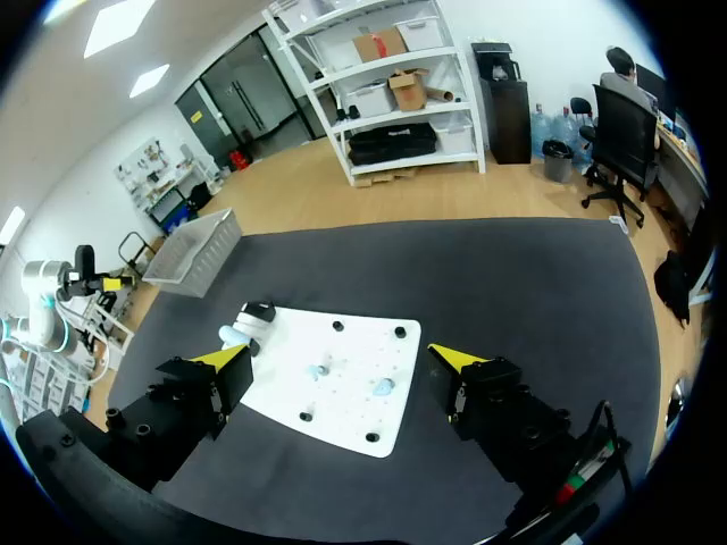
Input: Which is at a greater distance from the camera, the surface at (240,103) or the surface at (450,340)?
Output: the surface at (240,103)
Input: Which is at a greater distance from the camera, the surface at (306,65) or the surface at (453,320)?
Output: the surface at (306,65)
Input: Which is at a greater distance from the camera, the surface at (424,291) or the surface at (424,454)?
Output: the surface at (424,291)
Input: I'd like the distance from the camera to the surface at (367,303).
Output: 31.7 cm
Input: In the actual world, the surface at (424,291) is how far from the surface at (240,103)?
Output: 453.1 cm
Input: Not the pixel distance, the real one: how far is the surface at (424,454) from the surface at (453,320)?
Output: 15.4 cm
